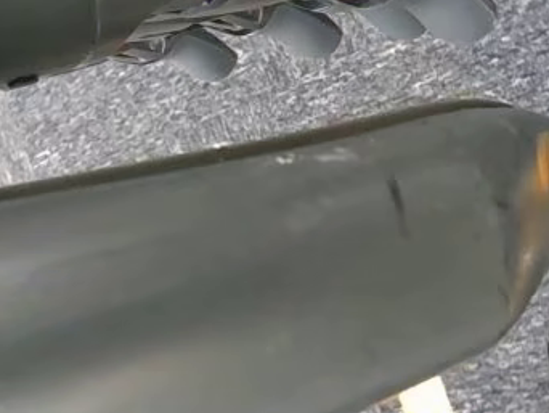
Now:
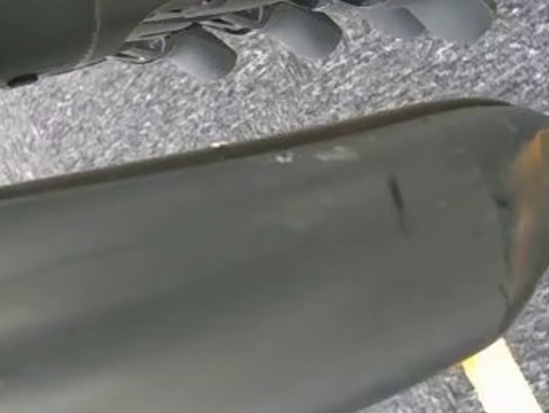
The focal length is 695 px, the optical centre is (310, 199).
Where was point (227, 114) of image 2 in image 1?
[199, 106]
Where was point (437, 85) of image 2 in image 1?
hidden
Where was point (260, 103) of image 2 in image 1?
[234, 101]
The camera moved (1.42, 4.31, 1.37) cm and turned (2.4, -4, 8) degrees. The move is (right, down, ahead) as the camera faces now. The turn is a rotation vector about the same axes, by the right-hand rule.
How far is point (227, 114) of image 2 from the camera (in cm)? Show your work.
Same point in image 1: (199, 106)
Lens distortion: small
Corrected for the turn = (199, 106) rotated by (-2.4, 4, -8) degrees = (239, 149)
Disparity in y = 149 - 114 = 35 px
Pixels from centre = 149 - 199 = -50 px
Depth = (focal length × move down - pixels from centre × move ahead) / disparity = (695 × 4.31 - (-50) × 1.37) / 35 = (2995.45 - (-68.5)) / 35 = 3063.95 / 35 = 87.5 cm
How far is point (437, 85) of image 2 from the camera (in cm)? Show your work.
Same point in image 1: hidden, so can't triangulate
Depth by eye ≈ 70.2 cm
